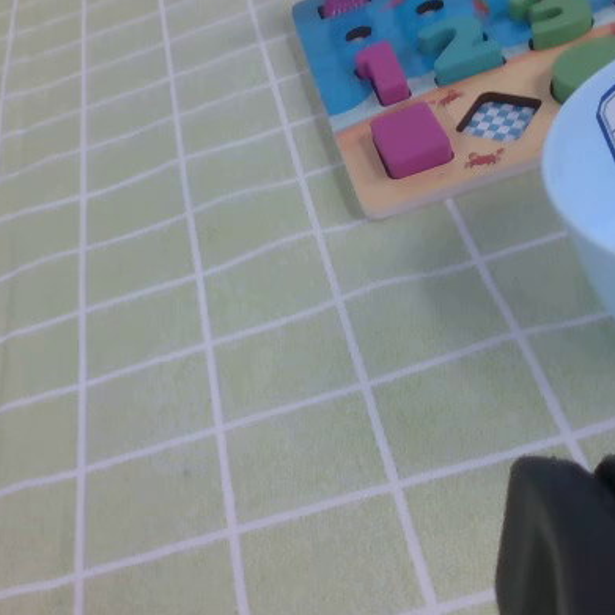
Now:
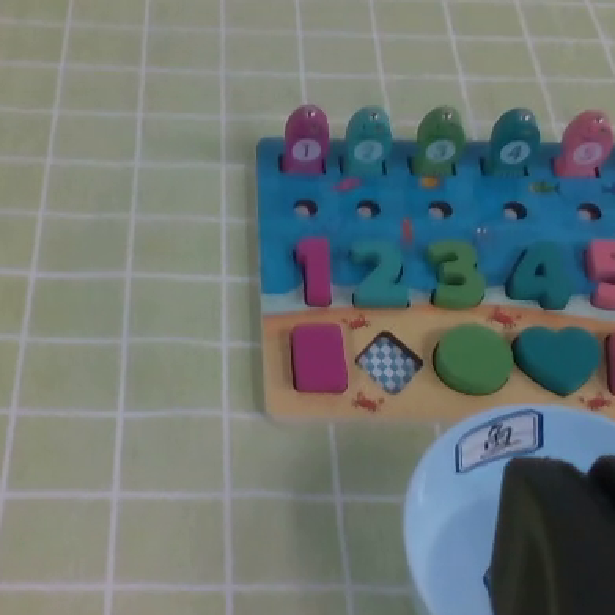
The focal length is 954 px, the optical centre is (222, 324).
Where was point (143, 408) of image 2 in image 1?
[223, 259]
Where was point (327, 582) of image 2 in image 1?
[491, 340]
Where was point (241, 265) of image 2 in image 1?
[301, 107]
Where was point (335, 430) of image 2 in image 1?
[455, 202]
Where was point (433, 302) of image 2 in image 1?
[533, 48]
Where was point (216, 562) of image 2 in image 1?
[343, 366]
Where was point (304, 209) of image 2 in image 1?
[358, 39]
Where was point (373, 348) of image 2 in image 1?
[477, 116]
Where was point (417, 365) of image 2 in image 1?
[535, 108]
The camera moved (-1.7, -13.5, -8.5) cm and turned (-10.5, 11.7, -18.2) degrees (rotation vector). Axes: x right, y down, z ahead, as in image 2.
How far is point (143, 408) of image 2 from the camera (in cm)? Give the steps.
Same point in image 1: (223, 259)
Lens distortion: small
With the camera's turn undone = (223, 259) rotated by (10.5, -11.7, 18.2) degrees = (76, 51)
Parallax in y = 51 - 408 = -357 px
Pixels from centre = 51 - 324 = -273 px
Depth = (focal length * move down - pixels from centre * move ahead) / parallax = (954 * (-13.5) - (-273) * (-8.5)) / (-357) = (-12879 - 2320.5) / (-357) = -15199.5 / (-357) = 42.6 cm
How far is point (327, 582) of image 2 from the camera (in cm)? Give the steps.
Same point in image 1: (491, 340)
Lens distortion: small
With the camera's turn undone = (491, 340) rotated by (10.5, -11.7, 18.2) degrees = (303, 220)
Parallax in y = 220 - 582 = -362 px
Pixels from centre = 220 - 324 = -104 px
Depth = (focal length * move down - pixels from centre * move ahead) / parallax = (954 * (-13.5) - (-104) * (-8.5)) / (-362) = (-12879 - 884) / (-362) = -13763 / (-362) = 38.0 cm
